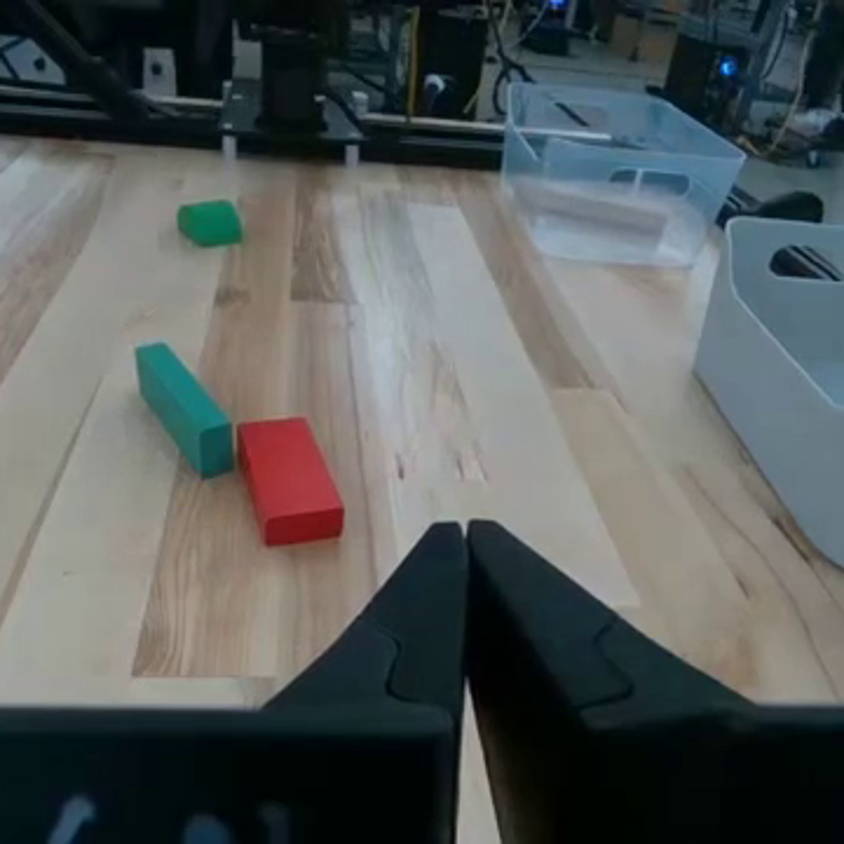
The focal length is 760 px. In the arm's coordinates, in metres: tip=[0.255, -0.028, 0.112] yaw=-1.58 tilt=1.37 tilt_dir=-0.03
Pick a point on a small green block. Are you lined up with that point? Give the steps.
Small green block: pixel (209, 223)
Going straight down, the gripper lands: below the picture
Gap right in the picture ≈ -0.123 m
Gap up in the picture ≈ 0.412 m
Picture right, in the arm's axes = (cos(yaw), sin(yaw)) = (cos(-1.58), sin(-1.58)) = (-0.009, -1.000)
Picture up, in the arm's axes = (-sin(yaw), cos(yaw)) = (1.000, -0.009)
Move = gap right × picture right + gap up × picture up = -0.123 × (-0.009, -1.000) + 0.412 × (1.000, -0.009) = (0.413, 0.119) m
Target = tip + move = (0.255, -0.028) + (0.413, 0.119) = (0.668, 0.091) m
Length of the move = √(0.413² + 0.119²) = 0.430 m
Lined up (within 0.02 m)? 0.430 ≥ 0.02, so no
